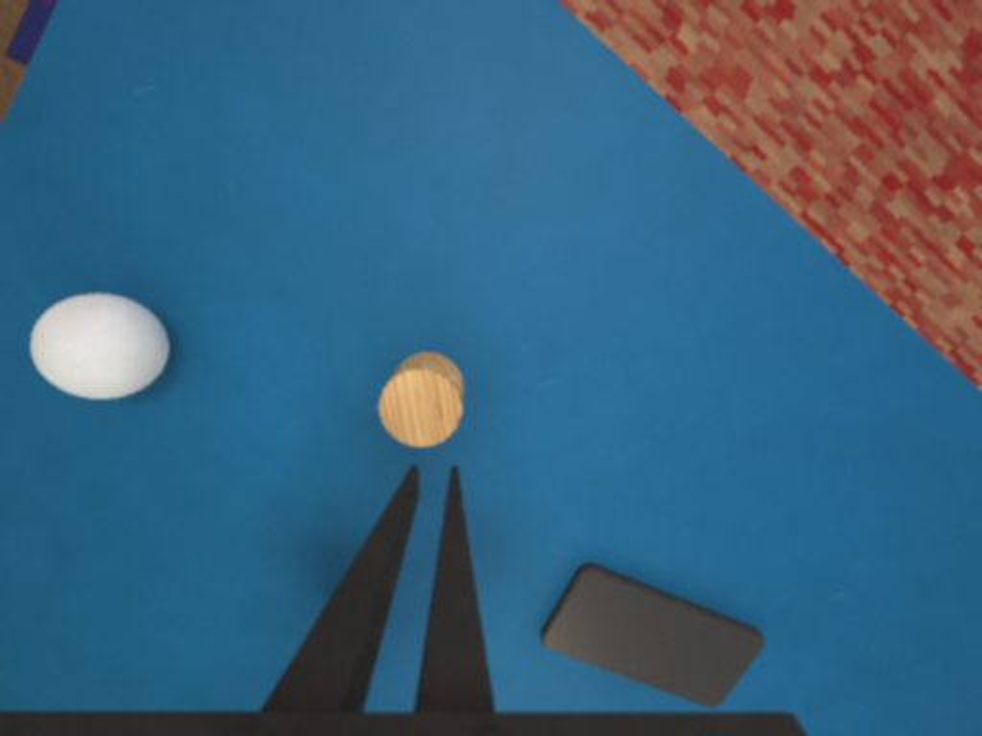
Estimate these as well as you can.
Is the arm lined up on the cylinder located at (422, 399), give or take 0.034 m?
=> yes
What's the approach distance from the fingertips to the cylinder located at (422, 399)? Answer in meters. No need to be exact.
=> 0.10 m
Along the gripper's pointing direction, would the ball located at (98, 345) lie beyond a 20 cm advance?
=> no
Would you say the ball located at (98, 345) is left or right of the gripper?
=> left
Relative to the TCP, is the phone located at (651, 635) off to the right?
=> yes
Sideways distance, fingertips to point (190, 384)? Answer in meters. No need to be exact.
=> 0.17 m to the left
